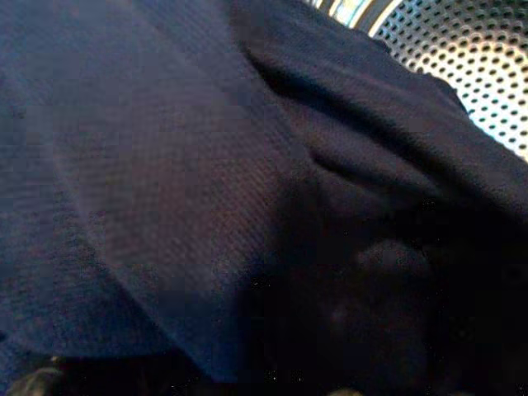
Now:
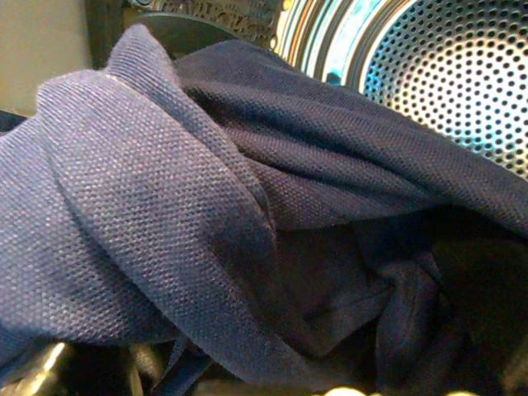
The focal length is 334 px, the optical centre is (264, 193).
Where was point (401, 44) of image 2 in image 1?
[413, 21]
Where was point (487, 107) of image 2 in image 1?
[498, 112]
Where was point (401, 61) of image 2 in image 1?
[409, 42]
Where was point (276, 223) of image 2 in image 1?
on the gripper
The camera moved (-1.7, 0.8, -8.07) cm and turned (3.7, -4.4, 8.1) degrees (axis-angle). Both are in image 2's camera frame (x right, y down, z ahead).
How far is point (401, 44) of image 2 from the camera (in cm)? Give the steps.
Same point in image 1: (413, 21)
Lens distortion: small
Without the rotation = (413, 21) rotated by (-3.7, 4.4, -8.1) degrees = (415, 21)
Disparity in y = 21 − 44 = -23 px
Pixels from centre = 21 − 193 = -172 px
Depth = (focal length × move down − pixels from centre × move ahead) ÷ disparity = (334 × 0.8 − (-172) × (-8.07)) ÷ (-23) = (267.2 − 1388.04) ÷ (-23) = -1120.84 ÷ (-23) = 48.7 cm
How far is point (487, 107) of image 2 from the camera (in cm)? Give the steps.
Same point in image 1: (498, 112)
Lens distortion: small
Without the rotation = (498, 112) rotated by (-3.7, 4.4, -8.1) degrees = (521, 95)
Disparity in x = 521 − 487 = 34 px
Pixels from centre = 521 − 264 = 257 px
Depth = (focal length × move right − pixels from centre × move ahead) ÷ disparity = (334 × (-1.7) − 257 × (-8.07)) ÷ 34 = (-567.8 − (-2073.99)) ÷ 34 = 1506.19 ÷ 34 = 44.3 cm
